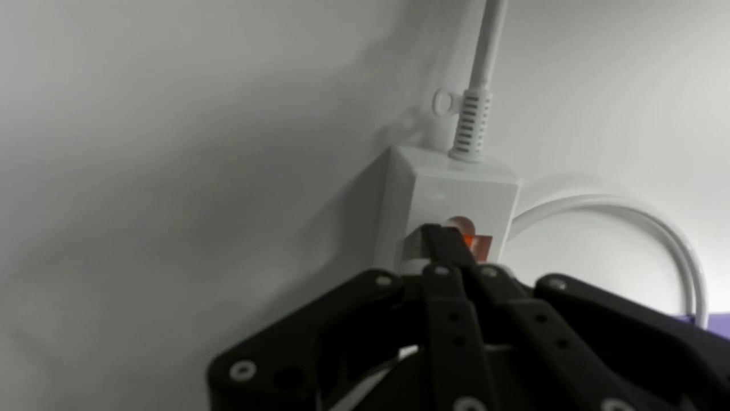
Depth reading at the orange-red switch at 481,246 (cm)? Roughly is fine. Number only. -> 18
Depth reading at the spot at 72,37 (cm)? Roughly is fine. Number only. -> 16
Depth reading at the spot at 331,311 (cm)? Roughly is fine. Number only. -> 10
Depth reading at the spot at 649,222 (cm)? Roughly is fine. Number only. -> 24
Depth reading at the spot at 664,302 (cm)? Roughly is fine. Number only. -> 26
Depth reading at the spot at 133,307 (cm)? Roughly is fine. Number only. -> 21
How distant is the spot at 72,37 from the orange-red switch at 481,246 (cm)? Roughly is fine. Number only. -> 18
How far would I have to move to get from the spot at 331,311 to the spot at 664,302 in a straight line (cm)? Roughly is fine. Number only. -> 26
